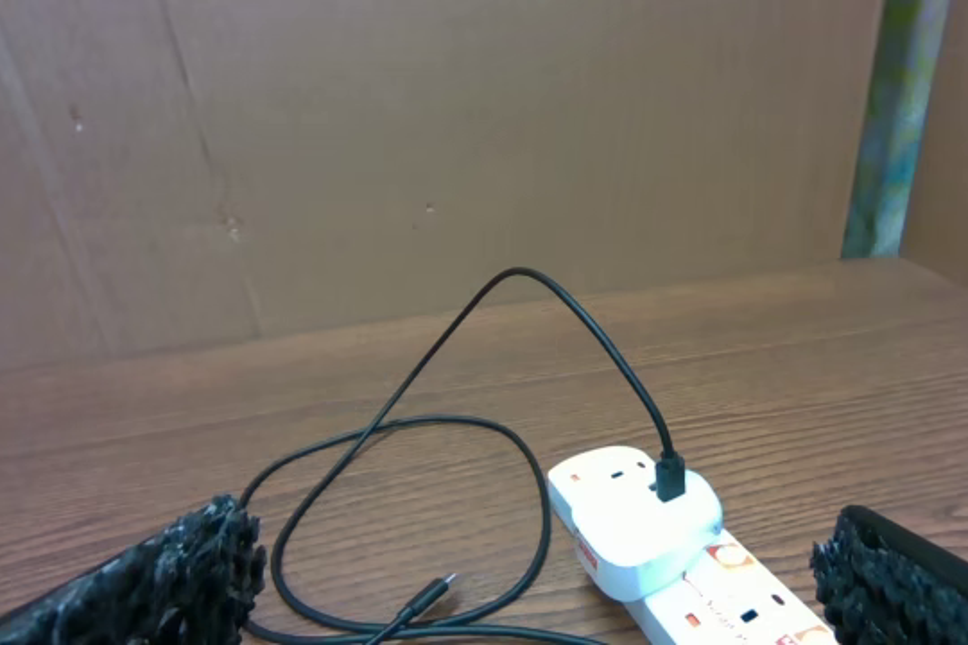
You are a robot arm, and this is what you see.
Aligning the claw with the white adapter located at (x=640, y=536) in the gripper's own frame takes 2 inches to the right and 5 inches down.
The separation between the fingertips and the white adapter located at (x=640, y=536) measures 7 inches.
